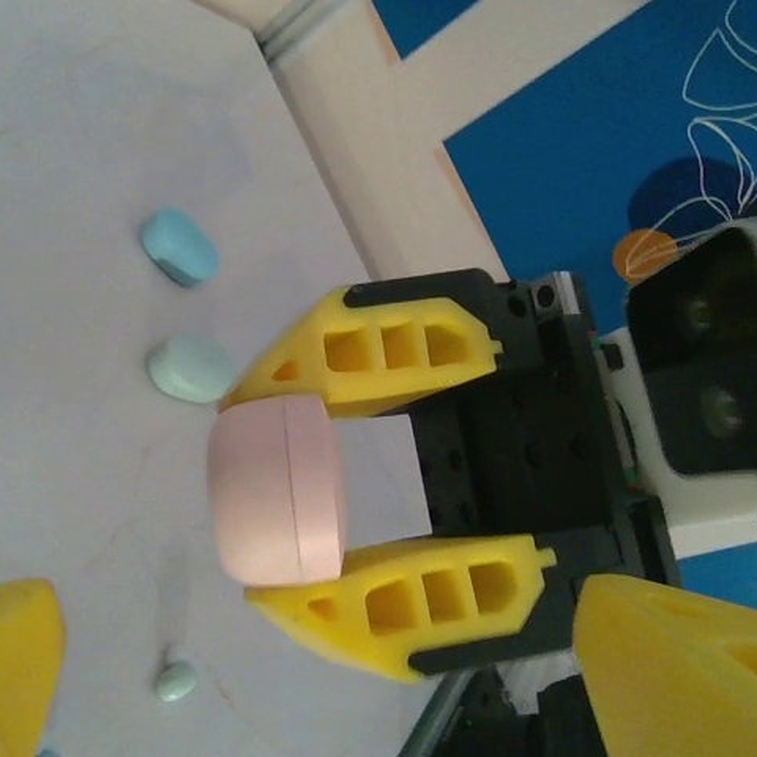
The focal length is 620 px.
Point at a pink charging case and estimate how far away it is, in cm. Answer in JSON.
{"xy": [278, 505], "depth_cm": 11.5}
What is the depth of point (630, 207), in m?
0.646
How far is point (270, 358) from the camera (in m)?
0.142
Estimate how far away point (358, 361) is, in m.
0.147
